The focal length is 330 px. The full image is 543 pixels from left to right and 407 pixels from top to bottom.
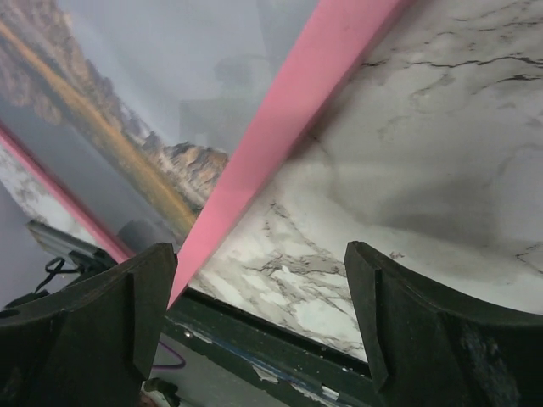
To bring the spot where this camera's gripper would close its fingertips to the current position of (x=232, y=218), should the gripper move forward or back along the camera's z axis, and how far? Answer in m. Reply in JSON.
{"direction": "forward", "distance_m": 0.048}

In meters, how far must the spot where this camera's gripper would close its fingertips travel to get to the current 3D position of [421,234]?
0.073

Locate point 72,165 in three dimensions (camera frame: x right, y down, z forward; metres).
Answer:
(-0.200, -0.039, 0.329)

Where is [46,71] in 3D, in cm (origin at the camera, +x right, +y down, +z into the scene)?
(-17.5, -10.3, 25.3)

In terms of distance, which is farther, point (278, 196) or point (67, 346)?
point (278, 196)

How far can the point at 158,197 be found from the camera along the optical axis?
26.0 centimetres

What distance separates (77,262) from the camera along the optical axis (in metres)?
0.561

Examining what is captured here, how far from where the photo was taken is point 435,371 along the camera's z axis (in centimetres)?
7.1

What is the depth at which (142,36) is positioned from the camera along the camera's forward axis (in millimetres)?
180

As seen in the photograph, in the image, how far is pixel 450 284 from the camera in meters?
0.155

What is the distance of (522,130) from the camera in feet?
0.347

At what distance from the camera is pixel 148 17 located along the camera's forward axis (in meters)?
0.170

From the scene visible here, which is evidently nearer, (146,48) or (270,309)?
(146,48)

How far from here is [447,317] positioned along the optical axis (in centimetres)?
6.7

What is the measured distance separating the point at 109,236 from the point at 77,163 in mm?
90

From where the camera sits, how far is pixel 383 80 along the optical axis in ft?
0.400

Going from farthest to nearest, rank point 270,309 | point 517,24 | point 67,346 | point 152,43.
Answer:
point 270,309
point 152,43
point 517,24
point 67,346

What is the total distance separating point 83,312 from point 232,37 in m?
0.125

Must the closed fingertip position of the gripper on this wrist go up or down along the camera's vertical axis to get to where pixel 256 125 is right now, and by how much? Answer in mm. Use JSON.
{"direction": "up", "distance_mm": 54}

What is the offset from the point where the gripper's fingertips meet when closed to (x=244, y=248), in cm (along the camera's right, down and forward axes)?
(-1.5, 1.1, 9.2)

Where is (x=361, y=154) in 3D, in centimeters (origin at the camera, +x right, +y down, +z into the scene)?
(3.8, -2.2, 14.4)

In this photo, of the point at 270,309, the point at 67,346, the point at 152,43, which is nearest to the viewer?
the point at 67,346

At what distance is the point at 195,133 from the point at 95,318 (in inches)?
5.22

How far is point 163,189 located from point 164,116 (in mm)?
63

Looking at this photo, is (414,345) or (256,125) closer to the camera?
(414,345)

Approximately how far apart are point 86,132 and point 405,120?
9.87 inches

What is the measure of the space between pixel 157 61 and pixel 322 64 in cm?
11.1
